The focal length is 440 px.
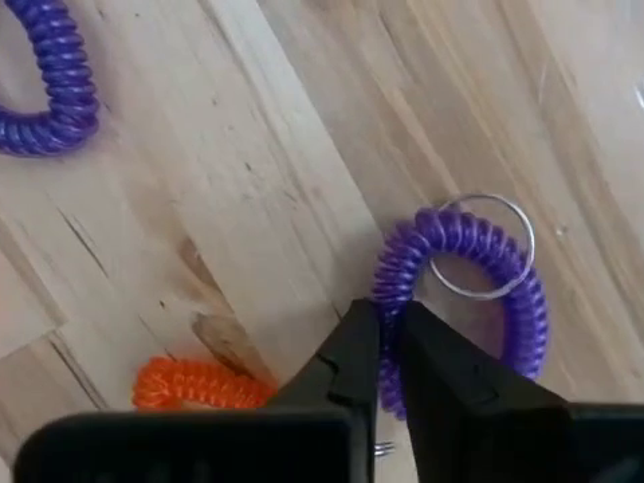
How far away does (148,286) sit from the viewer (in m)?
0.106

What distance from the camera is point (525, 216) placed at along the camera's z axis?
0.092m

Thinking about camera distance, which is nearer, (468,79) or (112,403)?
(468,79)

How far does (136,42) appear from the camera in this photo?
3.84 inches

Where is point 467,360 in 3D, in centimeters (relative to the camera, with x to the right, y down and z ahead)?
(2.4, 2.0, 7.1)

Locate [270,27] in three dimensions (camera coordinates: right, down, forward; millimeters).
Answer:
(-11, -46, 94)

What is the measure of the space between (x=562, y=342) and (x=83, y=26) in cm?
12.8

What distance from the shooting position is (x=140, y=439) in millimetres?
36

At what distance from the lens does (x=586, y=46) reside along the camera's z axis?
0.086 m

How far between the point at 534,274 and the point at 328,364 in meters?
0.052

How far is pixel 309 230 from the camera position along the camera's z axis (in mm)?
99

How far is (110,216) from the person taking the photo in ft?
0.344

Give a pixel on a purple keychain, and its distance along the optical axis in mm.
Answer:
[470,290], 98 mm

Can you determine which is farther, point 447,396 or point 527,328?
point 527,328

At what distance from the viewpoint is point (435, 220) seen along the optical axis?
0.092m

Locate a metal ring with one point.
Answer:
(483,248)

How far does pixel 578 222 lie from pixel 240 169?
2.97 inches

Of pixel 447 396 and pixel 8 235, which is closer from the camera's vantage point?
pixel 447 396
